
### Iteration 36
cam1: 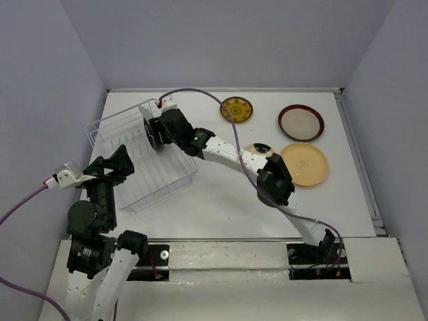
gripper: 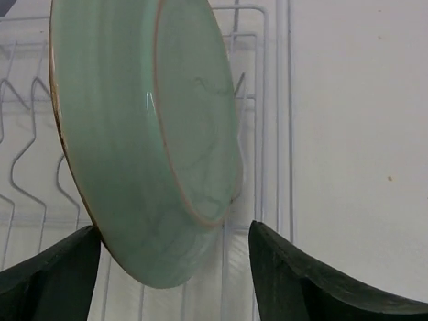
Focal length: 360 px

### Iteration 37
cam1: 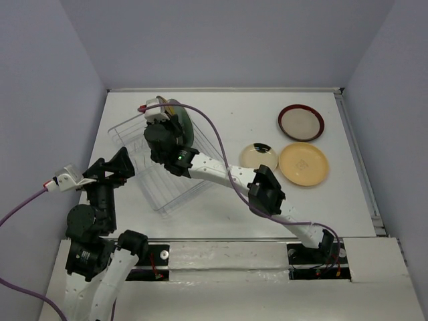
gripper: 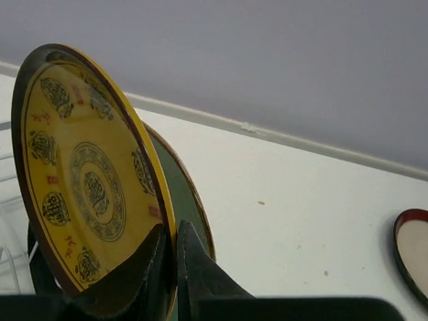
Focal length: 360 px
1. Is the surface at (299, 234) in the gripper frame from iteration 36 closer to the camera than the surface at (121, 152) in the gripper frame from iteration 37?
no
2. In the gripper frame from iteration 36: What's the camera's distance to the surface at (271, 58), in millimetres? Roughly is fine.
338mm
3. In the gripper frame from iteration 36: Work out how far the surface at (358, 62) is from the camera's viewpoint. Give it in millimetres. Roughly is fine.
330mm
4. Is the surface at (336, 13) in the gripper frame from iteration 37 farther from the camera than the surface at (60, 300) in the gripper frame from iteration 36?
yes
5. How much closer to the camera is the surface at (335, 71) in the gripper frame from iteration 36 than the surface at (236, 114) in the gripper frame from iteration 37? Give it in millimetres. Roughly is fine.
285mm
